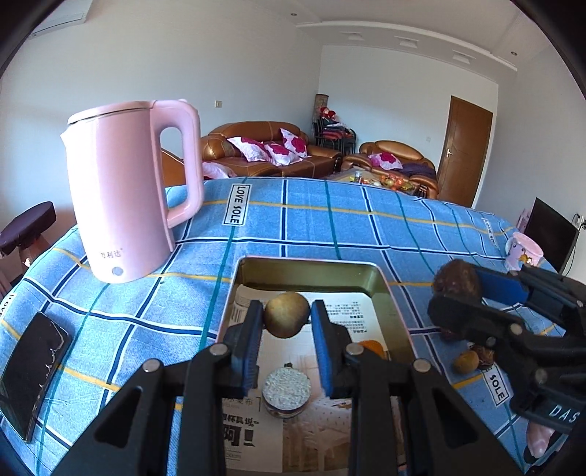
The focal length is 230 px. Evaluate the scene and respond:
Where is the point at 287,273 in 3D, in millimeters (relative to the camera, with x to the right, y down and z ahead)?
(1, 25, 238)

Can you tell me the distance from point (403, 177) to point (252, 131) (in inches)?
82.40

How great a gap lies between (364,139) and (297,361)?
4.381 metres

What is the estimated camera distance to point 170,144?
190.4 cm

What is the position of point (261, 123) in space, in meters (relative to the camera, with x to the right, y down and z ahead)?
(-0.334, -1.679, 2.606)

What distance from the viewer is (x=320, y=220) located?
35.5 cm

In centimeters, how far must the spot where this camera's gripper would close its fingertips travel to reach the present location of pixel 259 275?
11.4

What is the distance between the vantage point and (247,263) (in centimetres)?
22.8

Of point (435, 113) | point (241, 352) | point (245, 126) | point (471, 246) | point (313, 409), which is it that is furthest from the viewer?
point (435, 113)

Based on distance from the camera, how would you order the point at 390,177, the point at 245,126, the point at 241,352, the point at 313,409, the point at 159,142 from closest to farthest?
the point at 241,352, the point at 313,409, the point at 159,142, the point at 390,177, the point at 245,126

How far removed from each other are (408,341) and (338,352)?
0.358 ft

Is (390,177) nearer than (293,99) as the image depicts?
Yes

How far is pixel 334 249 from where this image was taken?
0.320 m

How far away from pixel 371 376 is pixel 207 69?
284.0cm

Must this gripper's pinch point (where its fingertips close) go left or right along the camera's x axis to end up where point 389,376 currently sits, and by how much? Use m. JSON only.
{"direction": "right", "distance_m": 0.037}

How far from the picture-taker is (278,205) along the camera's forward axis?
36.5cm

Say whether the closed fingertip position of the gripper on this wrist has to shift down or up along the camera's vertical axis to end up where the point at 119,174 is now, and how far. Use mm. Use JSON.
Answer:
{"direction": "up", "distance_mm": 117}

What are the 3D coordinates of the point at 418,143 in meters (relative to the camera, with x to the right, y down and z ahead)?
(2.369, -1.929, 3.191)

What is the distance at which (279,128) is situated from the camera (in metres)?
2.835

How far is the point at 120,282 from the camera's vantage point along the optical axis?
0.224m

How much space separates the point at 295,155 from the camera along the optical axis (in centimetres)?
258.0

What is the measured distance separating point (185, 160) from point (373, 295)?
0.273 metres

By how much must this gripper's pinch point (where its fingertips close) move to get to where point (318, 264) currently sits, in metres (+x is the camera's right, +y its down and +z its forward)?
(0.033, -0.020, 0.099)

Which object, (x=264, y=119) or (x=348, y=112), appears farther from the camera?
(x=348, y=112)

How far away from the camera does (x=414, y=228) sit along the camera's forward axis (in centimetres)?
37.5

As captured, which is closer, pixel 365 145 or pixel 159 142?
pixel 159 142

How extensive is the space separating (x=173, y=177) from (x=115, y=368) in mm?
921
